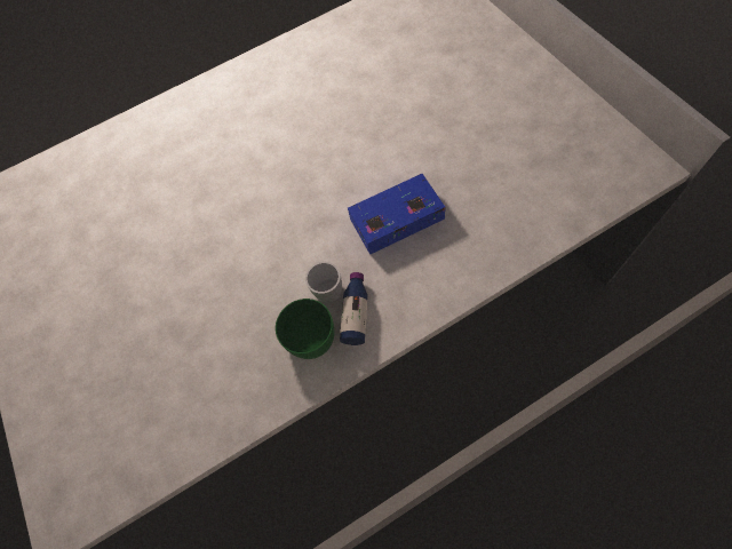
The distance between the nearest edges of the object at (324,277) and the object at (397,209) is 90 mm.
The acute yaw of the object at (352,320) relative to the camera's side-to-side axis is 87 deg.
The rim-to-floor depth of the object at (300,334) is 59 mm.
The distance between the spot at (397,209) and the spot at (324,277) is 225 mm.
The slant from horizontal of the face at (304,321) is 0 deg.
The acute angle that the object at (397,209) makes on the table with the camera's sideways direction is 26 deg.
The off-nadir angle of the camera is 26 deg.
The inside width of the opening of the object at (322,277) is 66 mm.
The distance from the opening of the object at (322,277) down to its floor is 69 mm.
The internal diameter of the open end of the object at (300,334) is 113 mm.
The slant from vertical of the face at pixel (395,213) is 90 deg.
